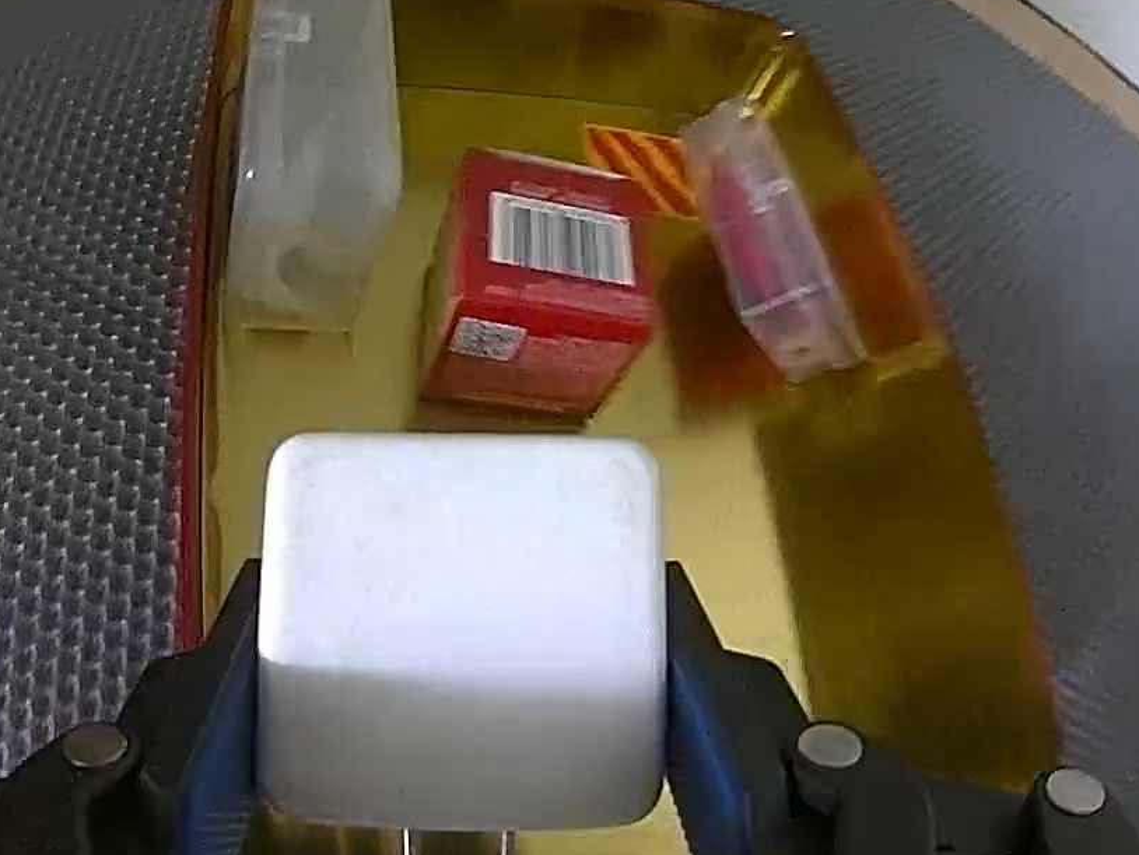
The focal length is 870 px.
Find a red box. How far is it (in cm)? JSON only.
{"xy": [539, 279], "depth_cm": 18.0}
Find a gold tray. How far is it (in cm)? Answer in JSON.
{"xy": [894, 574], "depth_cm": 19.7}
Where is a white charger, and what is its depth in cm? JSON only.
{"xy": [459, 627], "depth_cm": 9.1}
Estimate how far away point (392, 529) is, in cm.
9.5
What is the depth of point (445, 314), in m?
0.185
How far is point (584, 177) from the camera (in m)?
0.196
